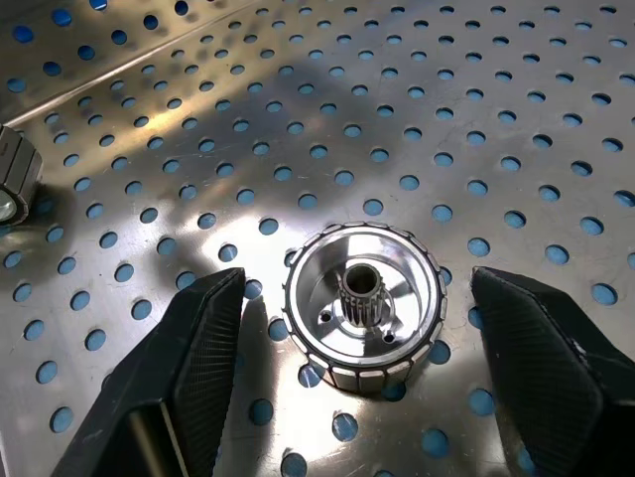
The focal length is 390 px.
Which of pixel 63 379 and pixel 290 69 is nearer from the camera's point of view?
pixel 63 379

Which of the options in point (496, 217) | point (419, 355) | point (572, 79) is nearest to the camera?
point (419, 355)

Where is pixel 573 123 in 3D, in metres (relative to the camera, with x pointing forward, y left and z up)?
(0.135, -0.093, 0.040)

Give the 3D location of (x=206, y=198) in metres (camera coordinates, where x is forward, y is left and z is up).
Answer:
(0.130, 0.034, 0.013)

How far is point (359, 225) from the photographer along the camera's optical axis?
112 mm

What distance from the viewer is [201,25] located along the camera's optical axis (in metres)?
0.176

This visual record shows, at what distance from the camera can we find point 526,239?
11.4cm

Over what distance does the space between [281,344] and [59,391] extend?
0.199ft

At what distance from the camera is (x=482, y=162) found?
0.419 feet

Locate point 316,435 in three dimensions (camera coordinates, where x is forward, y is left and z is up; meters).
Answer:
(0.094, -0.002, -0.048)

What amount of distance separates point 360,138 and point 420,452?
0.319 feet

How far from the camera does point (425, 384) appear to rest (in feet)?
0.317

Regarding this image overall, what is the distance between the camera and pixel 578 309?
0.238 feet

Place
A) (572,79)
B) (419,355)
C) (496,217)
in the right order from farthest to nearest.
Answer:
(572,79)
(496,217)
(419,355)

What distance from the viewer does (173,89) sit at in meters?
0.160

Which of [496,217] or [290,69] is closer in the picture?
[496,217]

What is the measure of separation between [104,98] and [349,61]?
0.103 metres

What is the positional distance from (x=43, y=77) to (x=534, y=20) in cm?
20.7

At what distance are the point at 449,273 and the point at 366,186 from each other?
38mm

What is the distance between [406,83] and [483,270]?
83mm

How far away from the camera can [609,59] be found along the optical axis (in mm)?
145

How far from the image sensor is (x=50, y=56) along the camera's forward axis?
16.5 cm

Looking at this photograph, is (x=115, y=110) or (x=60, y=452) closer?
(x=60, y=452)
